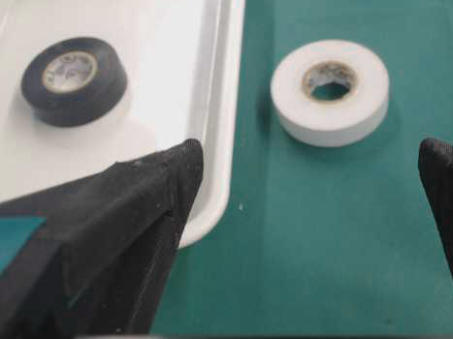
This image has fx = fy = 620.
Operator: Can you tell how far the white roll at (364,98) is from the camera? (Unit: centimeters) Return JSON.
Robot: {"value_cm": 38.6}
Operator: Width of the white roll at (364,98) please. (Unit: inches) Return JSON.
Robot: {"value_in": 2.9}
